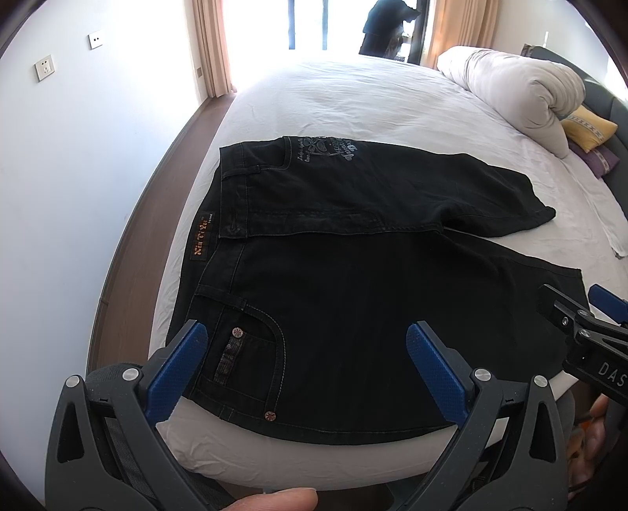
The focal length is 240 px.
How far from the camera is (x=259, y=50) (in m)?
1.911

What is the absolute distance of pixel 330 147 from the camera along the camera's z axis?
39.0cm

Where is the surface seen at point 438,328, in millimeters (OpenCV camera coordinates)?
(143, 85, 237)

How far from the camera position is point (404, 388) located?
0.670 ft

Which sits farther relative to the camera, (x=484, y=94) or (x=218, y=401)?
(x=484, y=94)

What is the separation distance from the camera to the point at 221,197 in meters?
0.323

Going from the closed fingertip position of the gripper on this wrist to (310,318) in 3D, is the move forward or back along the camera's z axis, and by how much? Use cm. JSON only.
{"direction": "forward", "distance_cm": 11.3}

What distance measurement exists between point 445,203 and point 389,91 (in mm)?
569

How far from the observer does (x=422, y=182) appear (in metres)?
0.364

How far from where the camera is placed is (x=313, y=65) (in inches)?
30.64

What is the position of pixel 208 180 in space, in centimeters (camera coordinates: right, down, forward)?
(-17.6, -12.4, 36.7)

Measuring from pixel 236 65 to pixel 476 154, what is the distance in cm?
268.1

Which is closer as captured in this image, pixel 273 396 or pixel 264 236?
pixel 273 396

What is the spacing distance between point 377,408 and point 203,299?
0.222 meters

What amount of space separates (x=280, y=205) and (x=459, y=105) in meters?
0.900

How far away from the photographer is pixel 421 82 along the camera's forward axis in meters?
0.801

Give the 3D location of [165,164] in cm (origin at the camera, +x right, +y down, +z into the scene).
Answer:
(-112.7, -68.6, 150.2)

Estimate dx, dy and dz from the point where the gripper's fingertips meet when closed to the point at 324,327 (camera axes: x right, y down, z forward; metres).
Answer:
(0.012, 0.041, 0.108)

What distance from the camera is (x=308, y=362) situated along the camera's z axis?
220mm

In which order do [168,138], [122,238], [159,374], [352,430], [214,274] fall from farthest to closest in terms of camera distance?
[168,138] > [122,238] > [214,274] > [352,430] > [159,374]

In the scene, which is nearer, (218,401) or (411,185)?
(218,401)

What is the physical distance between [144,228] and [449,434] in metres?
1.624

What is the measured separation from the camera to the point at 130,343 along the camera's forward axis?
87.9cm

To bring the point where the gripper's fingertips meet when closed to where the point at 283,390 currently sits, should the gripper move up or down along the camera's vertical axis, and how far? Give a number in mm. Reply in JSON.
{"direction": "down", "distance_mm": 97}

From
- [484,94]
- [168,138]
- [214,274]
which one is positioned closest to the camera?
[214,274]

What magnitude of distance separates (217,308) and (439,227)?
0.297m

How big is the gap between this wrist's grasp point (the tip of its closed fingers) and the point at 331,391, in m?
0.124
